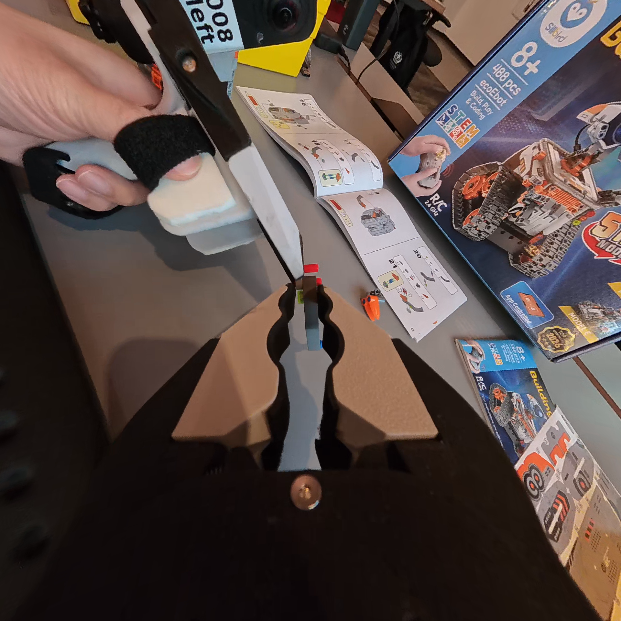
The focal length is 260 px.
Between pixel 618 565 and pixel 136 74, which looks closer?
pixel 136 74

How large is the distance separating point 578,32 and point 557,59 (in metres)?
0.022

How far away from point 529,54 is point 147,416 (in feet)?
1.437

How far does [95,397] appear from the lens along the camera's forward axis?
0.444ft

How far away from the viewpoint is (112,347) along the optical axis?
14.9 cm

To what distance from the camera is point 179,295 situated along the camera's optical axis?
17.8 centimetres

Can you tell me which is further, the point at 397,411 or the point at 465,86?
the point at 465,86

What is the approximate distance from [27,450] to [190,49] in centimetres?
17.4

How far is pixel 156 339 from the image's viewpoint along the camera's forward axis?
0.528ft

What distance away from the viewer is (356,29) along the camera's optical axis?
0.534 meters

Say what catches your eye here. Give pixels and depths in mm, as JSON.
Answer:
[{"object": "open instruction booklet", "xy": [353, 201], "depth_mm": 297}, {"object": "red pin", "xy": [310, 267], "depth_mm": 148}, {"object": "flat grey beam", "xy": [311, 322], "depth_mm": 148}, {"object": "kit box", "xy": [520, 168], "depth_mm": 281}, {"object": "sticker sheet", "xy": [554, 470], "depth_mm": 252}]

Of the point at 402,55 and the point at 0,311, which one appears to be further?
the point at 402,55

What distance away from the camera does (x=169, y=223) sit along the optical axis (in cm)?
12.8

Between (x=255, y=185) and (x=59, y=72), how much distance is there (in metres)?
0.088

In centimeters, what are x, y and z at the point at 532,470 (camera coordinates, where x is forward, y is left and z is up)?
(23.9, -20.3, -14.7)

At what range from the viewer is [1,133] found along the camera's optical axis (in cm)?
12.4

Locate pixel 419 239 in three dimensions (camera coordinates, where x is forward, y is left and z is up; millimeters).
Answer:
(336, -141, 92)

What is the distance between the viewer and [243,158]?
11.8 cm
